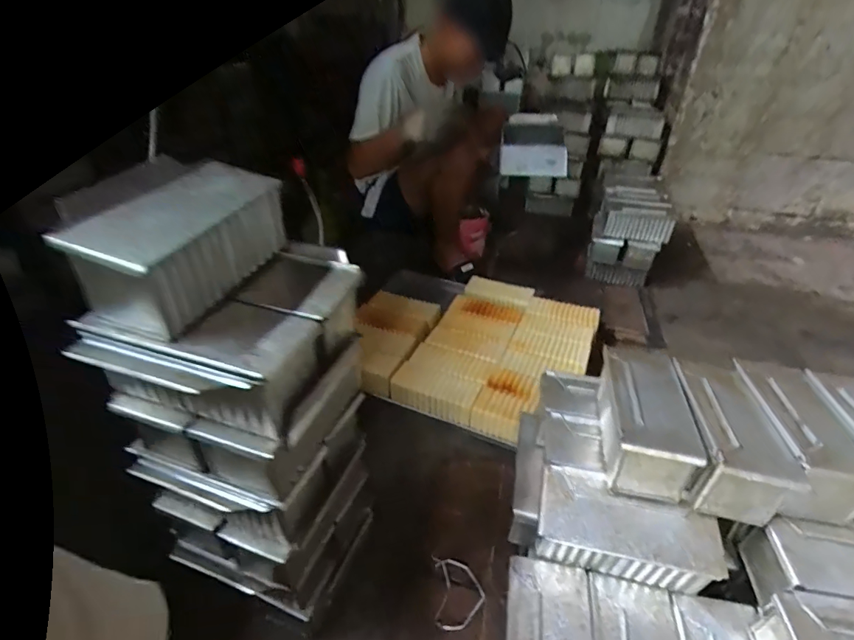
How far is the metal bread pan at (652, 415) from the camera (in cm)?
61.7
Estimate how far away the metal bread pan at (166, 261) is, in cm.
44.8
